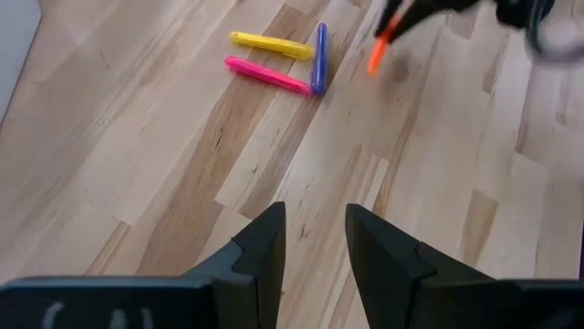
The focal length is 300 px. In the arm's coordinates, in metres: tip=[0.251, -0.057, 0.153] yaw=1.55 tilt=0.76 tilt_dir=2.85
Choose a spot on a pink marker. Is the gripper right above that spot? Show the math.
Pink marker: pixel (269, 75)
Where the gripper would land: (262, 255)
Offset right in the picture: about -0.002 m
Offset up in the picture: about 0.168 m
Picture right, in the arm's axes = (cos(yaw), sin(yaw)) = (cos(1.55), sin(1.55)) = (0.021, 1.000)
Picture up, in the arm's axes = (-sin(yaw), cos(yaw)) = (-1.000, 0.021)
Move = offset right * picture right + offset up * picture up = -0.002 * (0.021, 1.000) + 0.168 * (-1.000, 0.021) = (-0.168, 0.002) m
Target = tip + move = (0.251, -0.057) + (-0.168, 0.002) = (0.083, -0.055) m
Length of the move = sqrt((-0.168)^2 + 0.002^2) = 0.168 m
Lined up (within 0.02 m)? 0.168 >= 0.02, so no
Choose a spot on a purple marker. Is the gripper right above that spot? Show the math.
Purple marker: pixel (319, 57)
Where the gripper would land: (262, 255)
Offset right in the picture: about 0.049 m
Offset up in the picture: about 0.198 m
Picture right, in the arm's axes = (cos(yaw), sin(yaw)) = (cos(1.55), sin(1.55)) = (0.021, 1.000)
Picture up, in the arm's axes = (-sin(yaw), cos(yaw)) = (-1.000, 0.021)
Move = offset right * picture right + offset up * picture up = 0.049 * (0.021, 1.000) + 0.198 * (-1.000, 0.021) = (-0.197, 0.053) m
Target = tip + move = (0.251, -0.057) + (-0.197, 0.053) = (0.054, -0.004) m
Length of the move = sqrt((-0.197)^2 + 0.053^2) = 0.204 m
Lined up (within 0.02 m)? 0.204 >= 0.02, so no
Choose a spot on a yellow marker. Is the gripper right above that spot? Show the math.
Yellow marker: pixel (271, 44)
Where the gripper would land: (262, 255)
Offset right in the picture: about -0.002 m
Offset up in the picture: about 0.205 m
Picture right, in the arm's axes = (cos(yaw), sin(yaw)) = (cos(1.55), sin(1.55)) = (0.021, 1.000)
Picture up, in the arm's axes = (-sin(yaw), cos(yaw)) = (-1.000, 0.021)
Move = offset right * picture right + offset up * picture up = -0.002 * (0.021, 1.000) + 0.205 * (-1.000, 0.021) = (-0.205, 0.002) m
Target = tip + move = (0.251, -0.057) + (-0.205, 0.002) = (0.046, -0.055) m
Length of the move = sqrt((-0.205)^2 + 0.002^2) = 0.205 m
Lined up (within 0.02 m)? 0.205 >= 0.02, so no
